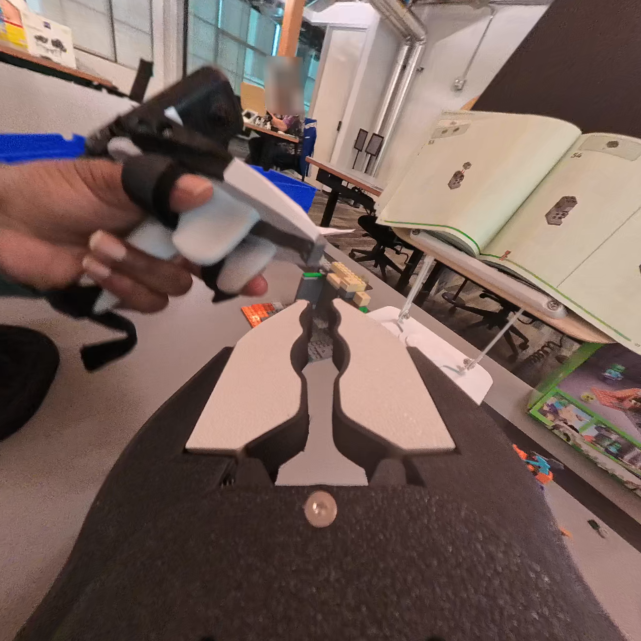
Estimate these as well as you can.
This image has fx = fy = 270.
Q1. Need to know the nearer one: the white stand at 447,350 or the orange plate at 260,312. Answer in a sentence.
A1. The white stand at 447,350 and the orange plate at 260,312 differ in depth, and the closer of them is the orange plate.

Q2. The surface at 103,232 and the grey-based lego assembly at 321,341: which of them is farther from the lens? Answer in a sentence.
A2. Ranking the surface at 103,232 and the grey-based lego assembly at 321,341 by depth, the farther comes out as the grey-based lego assembly at 321,341.

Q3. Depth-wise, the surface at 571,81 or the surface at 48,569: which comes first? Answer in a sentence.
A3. Between the surface at 571,81 and the surface at 48,569, the one more in the foreground is the surface at 48,569.

